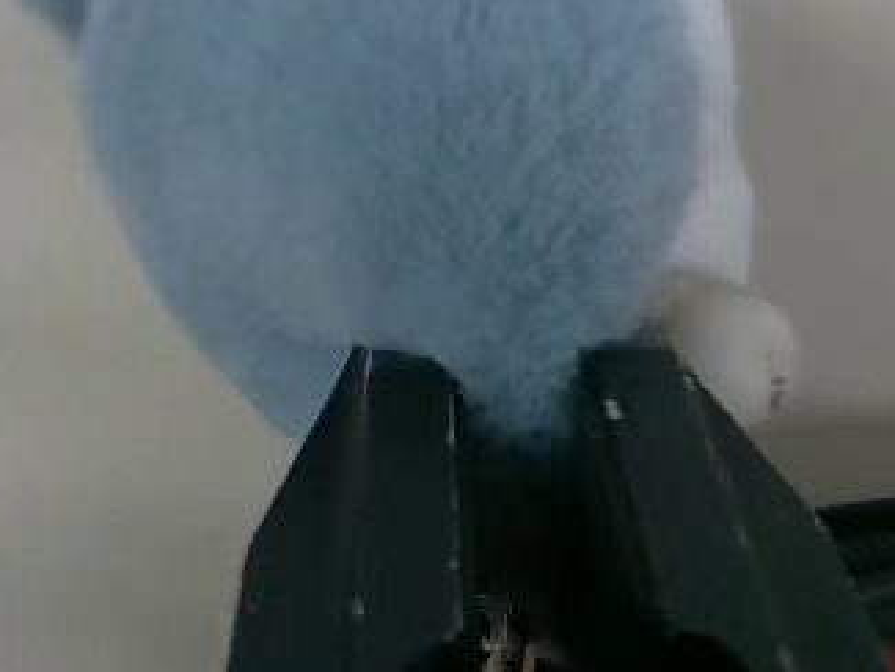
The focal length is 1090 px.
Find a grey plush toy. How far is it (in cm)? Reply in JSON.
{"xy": [417, 84], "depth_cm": 8.0}
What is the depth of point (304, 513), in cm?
6.9
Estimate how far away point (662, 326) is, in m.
0.09
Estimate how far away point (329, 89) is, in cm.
8.2
